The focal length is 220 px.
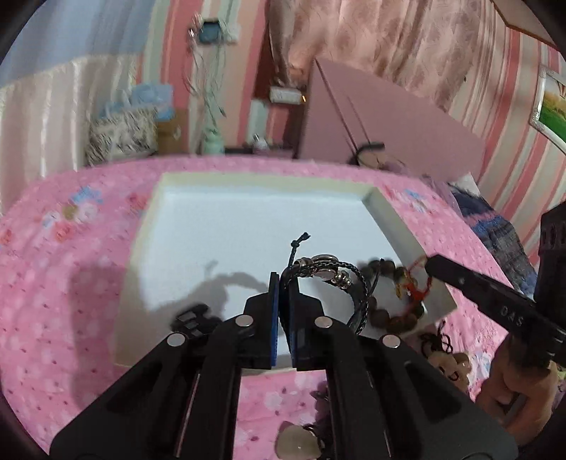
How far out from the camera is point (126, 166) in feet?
1.000

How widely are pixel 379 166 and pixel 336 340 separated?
1.097 meters

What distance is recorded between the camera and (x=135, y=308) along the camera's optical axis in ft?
0.484

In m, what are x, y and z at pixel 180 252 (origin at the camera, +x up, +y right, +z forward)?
(-0.028, -0.108, 0.213)

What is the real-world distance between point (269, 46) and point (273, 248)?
3.097 feet

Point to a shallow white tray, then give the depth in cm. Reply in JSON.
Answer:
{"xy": [392, 226], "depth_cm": 29.9}

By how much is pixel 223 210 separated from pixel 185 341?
0.731ft

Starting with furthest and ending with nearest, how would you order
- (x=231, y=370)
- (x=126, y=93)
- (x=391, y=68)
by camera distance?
(x=391, y=68) → (x=126, y=93) → (x=231, y=370)

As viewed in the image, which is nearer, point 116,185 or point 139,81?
point 116,185

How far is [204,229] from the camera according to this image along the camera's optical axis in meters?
0.245

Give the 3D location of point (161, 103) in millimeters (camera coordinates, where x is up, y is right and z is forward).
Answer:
(517, -514, 719)

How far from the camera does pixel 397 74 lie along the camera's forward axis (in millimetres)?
902

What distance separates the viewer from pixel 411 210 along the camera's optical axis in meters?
0.362

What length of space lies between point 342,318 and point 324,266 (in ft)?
0.306

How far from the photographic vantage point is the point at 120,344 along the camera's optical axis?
0.112m

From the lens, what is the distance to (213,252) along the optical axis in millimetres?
222

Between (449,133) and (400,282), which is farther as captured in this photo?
(449,133)

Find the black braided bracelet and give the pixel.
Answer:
(325, 272)

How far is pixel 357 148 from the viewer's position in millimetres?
1040
